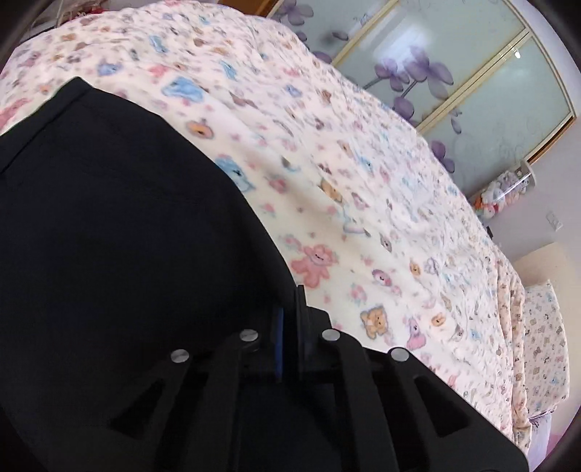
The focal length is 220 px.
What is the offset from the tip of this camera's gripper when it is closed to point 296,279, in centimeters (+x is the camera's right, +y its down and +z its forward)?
(0.4, -0.6, 2.1)

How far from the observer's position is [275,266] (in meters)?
0.128

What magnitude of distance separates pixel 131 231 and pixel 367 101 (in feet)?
2.557

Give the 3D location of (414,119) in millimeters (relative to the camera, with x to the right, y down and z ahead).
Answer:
(971, -924, 1376)

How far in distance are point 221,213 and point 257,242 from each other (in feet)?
0.095

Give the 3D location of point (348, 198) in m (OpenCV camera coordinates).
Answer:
(0.064, -0.043, 0.235)

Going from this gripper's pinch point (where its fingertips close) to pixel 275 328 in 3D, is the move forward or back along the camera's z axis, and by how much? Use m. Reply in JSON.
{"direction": "back", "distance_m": 0.046}

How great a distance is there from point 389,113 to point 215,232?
832 mm

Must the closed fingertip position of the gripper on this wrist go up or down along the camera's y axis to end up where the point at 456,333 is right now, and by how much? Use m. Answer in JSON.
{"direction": "down", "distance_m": 0.101}

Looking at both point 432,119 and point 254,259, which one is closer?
point 254,259

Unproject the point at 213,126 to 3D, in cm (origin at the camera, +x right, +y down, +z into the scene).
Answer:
(-6.9, -9.9, 17.3)

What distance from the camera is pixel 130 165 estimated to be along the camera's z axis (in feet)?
0.360

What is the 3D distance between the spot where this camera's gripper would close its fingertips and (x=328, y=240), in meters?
0.070

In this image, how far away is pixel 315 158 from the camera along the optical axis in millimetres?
238

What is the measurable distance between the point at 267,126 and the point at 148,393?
0.779 feet

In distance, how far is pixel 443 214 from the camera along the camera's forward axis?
1.637 ft

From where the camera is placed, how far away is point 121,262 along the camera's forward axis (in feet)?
0.297

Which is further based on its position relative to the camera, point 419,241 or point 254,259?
point 419,241

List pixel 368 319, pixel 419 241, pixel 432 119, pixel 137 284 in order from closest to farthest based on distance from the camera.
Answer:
pixel 137 284
pixel 368 319
pixel 419 241
pixel 432 119

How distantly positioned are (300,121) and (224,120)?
4.97 inches

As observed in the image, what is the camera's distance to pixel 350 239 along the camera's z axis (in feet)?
0.649

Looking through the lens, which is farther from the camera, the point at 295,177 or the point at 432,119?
the point at 432,119

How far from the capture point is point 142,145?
0.119 m

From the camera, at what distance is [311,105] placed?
12.90 inches

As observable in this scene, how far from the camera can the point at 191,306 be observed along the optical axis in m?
0.104

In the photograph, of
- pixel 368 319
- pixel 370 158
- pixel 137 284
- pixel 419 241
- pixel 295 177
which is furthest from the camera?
pixel 370 158

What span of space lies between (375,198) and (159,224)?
10.33 inches
